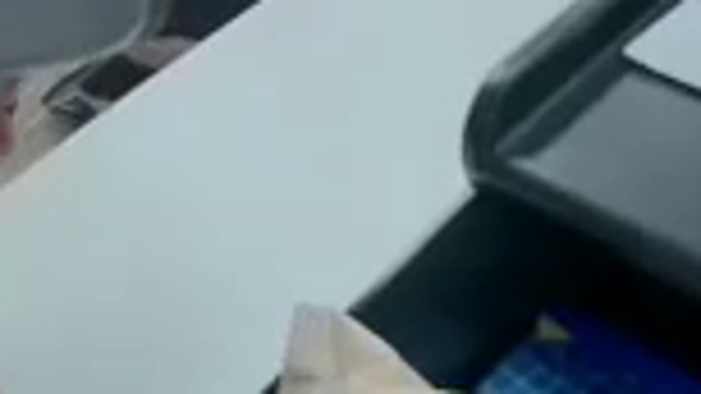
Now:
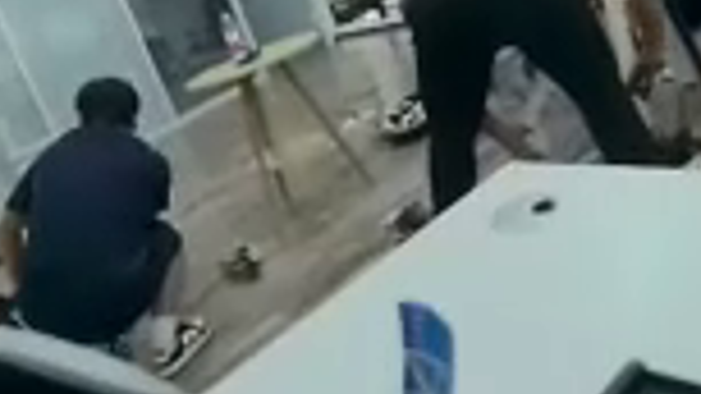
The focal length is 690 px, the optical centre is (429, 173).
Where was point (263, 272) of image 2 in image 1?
out of view
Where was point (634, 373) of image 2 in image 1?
out of view
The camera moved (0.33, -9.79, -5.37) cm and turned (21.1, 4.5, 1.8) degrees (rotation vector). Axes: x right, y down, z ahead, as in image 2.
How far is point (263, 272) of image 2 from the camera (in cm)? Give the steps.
Match in image 1: out of view, so can't triangulate
Estimated depth ~ 256.9 cm
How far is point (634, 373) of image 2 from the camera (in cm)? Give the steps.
Match in image 1: out of view, so can't triangulate
Estimated depth ~ 25.5 cm
